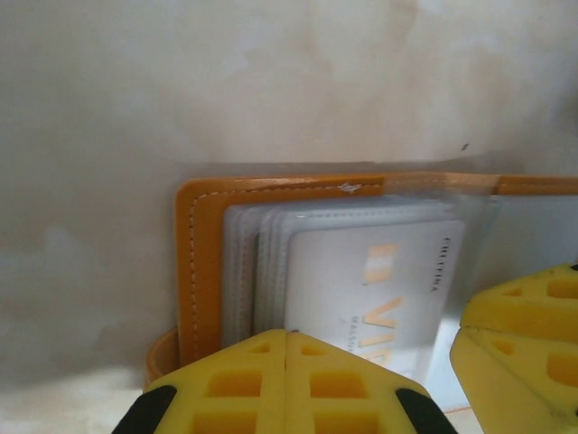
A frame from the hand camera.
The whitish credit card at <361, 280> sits 9.6 centimeters from the camera.
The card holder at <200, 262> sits 8.6 centimeters from the camera.
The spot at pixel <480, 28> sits 10.2 centimeters from the camera.
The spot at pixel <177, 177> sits 8.2 centimeters from the camera.
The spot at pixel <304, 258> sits 8.8 centimeters from the camera.
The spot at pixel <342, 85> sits 9.1 centimeters from the camera.
